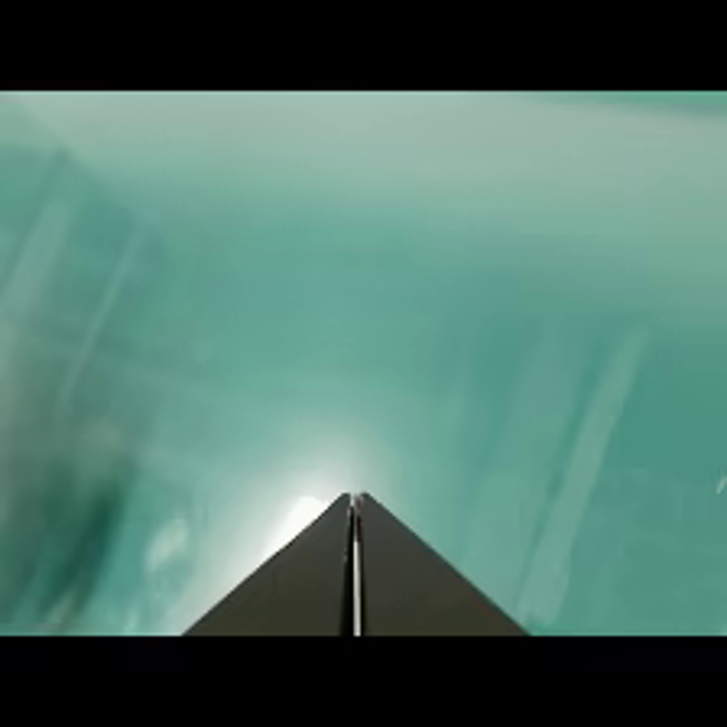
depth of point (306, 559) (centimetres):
13.0
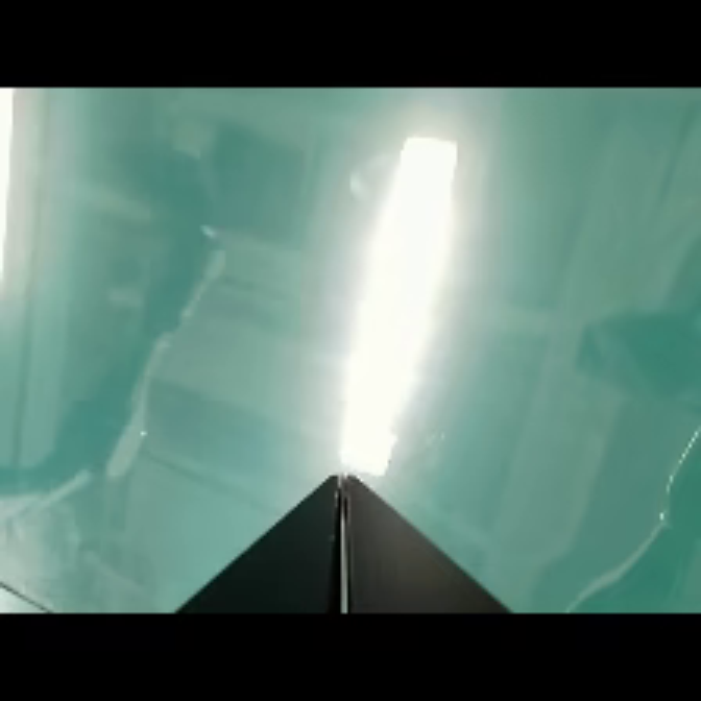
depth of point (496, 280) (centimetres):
32.5
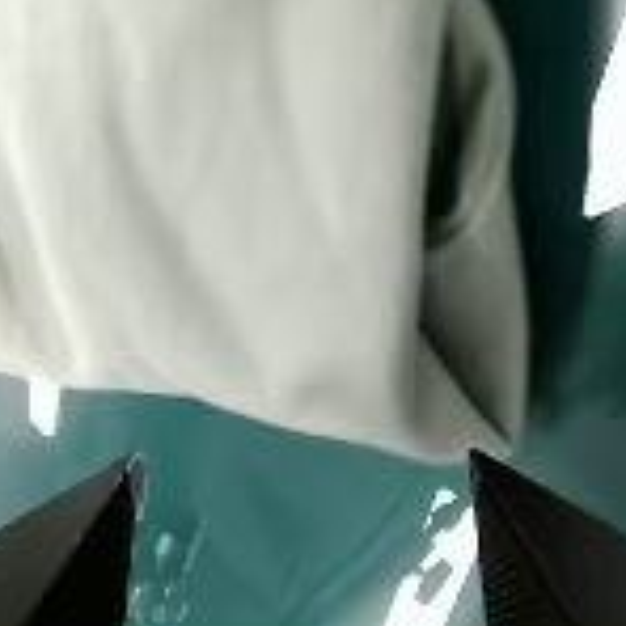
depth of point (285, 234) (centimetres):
16.9
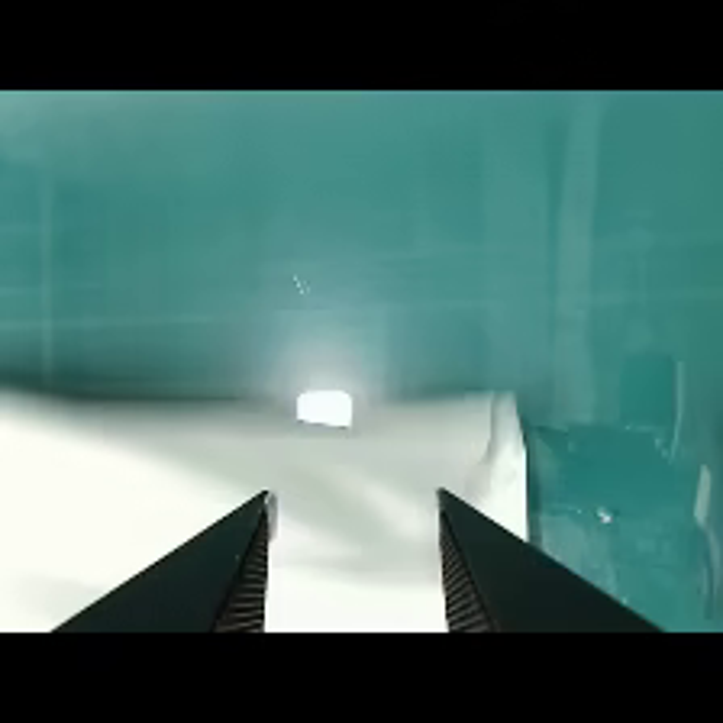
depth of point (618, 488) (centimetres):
28.7
